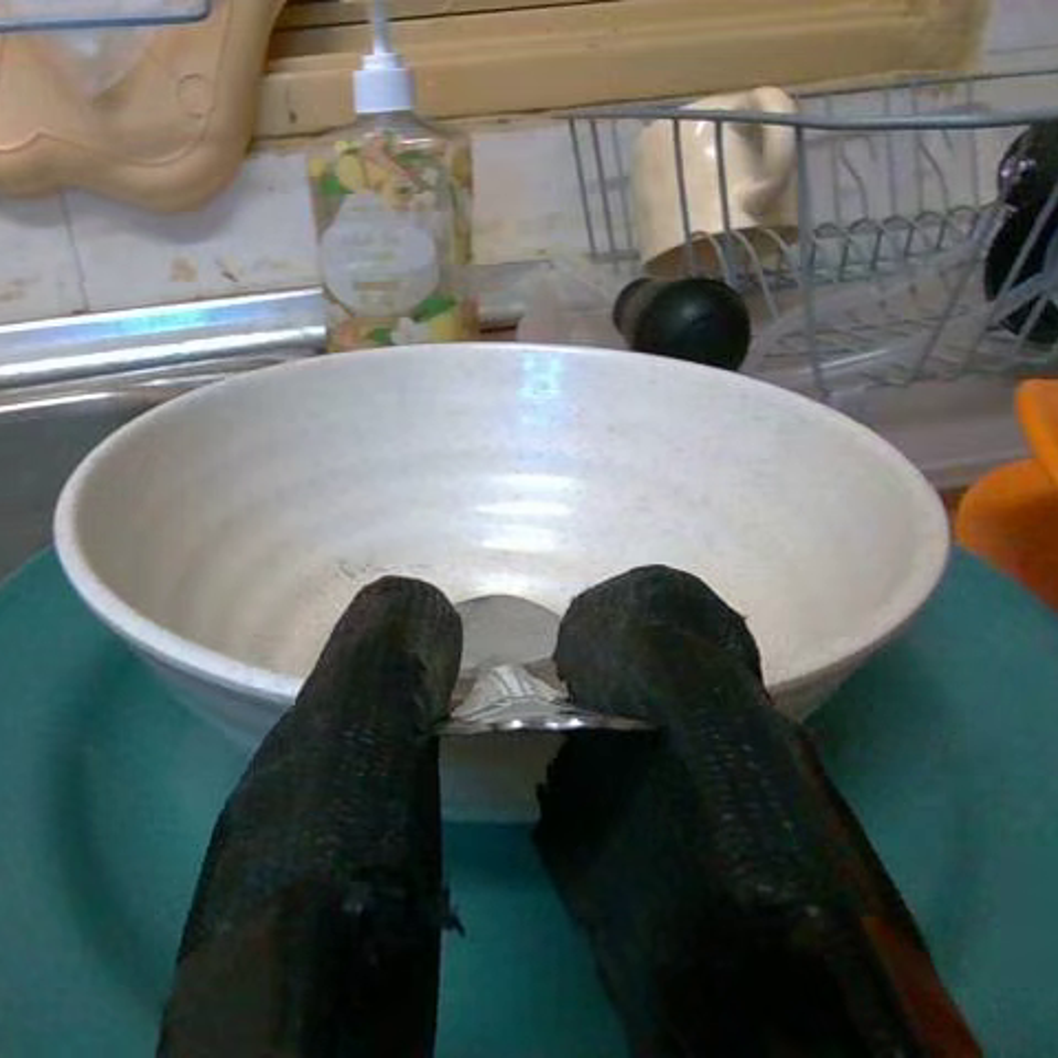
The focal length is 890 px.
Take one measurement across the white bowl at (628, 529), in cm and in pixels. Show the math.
Physical size: about 14.7 cm
Edge pixels: (63, 559), (942, 513)
Size in pixels = sqrt((942 - 63)^2 + (559 - 513)^2) = 880 px
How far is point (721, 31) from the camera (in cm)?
54.7
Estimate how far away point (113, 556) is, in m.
0.17
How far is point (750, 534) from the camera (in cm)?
20.1
